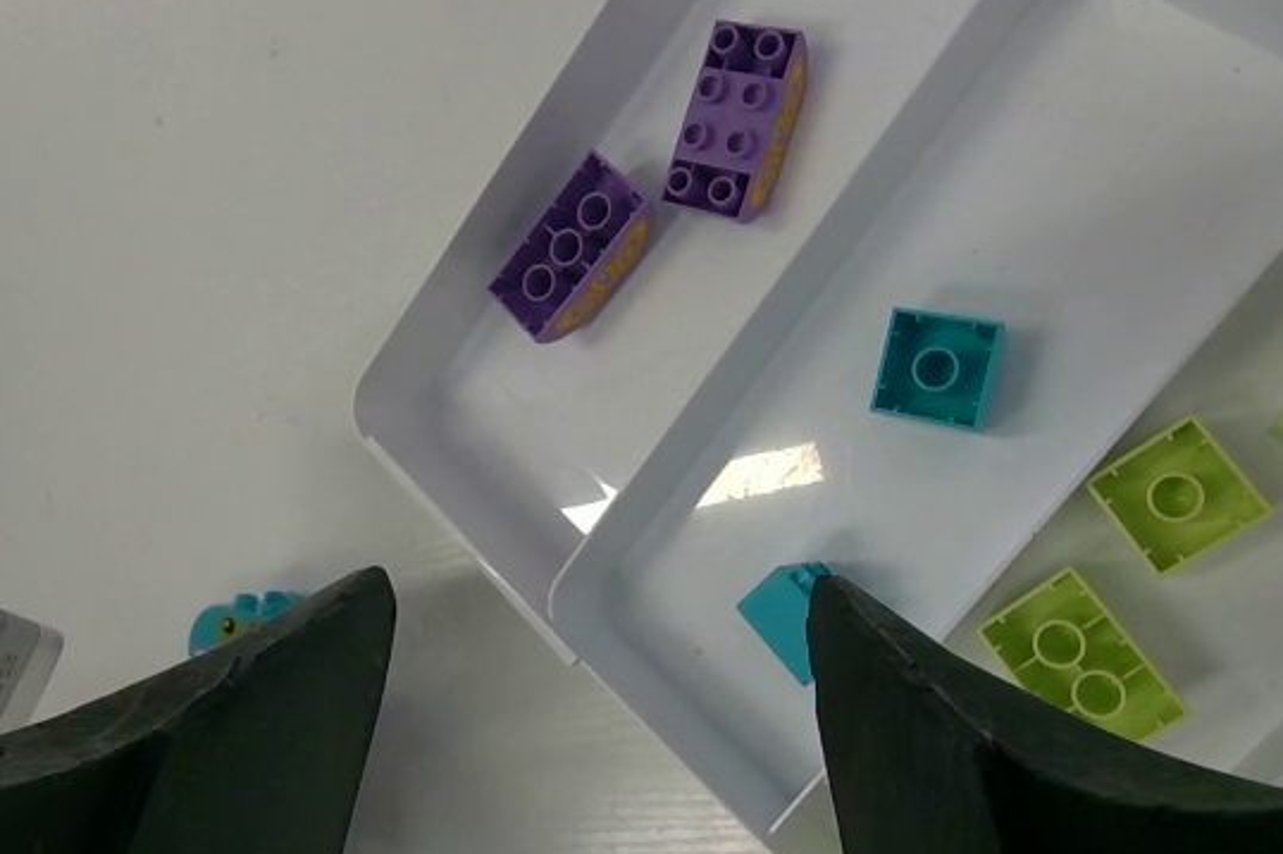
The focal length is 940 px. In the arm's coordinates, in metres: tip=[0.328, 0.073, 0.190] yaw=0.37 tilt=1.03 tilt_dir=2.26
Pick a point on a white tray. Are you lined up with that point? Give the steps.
White tray: pixel (473, 473)
Going straight down, the gripper lands at: (866, 573)
Offset right in the image ~ -0.150 m
Offset up in the image ~ 0.037 m
Image right, in the arm's axes = (cos(yaw), sin(yaw)) = (cos(0.37), sin(0.37)) = (0.932, 0.362)
Image up, in the arm's axes = (-sin(yaw), cos(yaw)) = (-0.362, 0.932)
Move = offset right * image right + offset up * image up = -0.150 * (0.932, 0.362) + 0.037 * (-0.362, 0.932) = (-0.153, -0.020) m
New position = tip + move = (0.328, 0.073) + (-0.153, -0.020) = (0.175, 0.053) m
Length of the move = sqrt((-0.153)**2 + (-0.020)**2) = 0.154 m
Lined up (within 0.02 m)? 0.154 >= 0.02, so no
